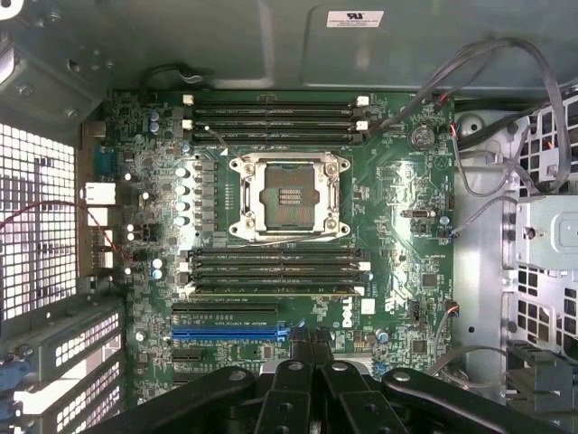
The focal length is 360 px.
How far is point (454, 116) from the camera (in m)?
0.323
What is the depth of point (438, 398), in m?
0.087
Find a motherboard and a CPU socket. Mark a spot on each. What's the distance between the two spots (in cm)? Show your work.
Motherboard: pixel (275, 216), depth ~ 30.6 cm
CPU socket: pixel (290, 189), depth ~ 30.6 cm
Gap across the image ~ 2.6 cm
Depth gap = 30.6 - 30.6 = 0.0 cm
Straight-line distance = sqrt(gap across the image**2 + depth gap**2) = sqrt(2.6**2 + 0.0**2) = 2.6 cm
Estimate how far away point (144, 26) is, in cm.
20.9
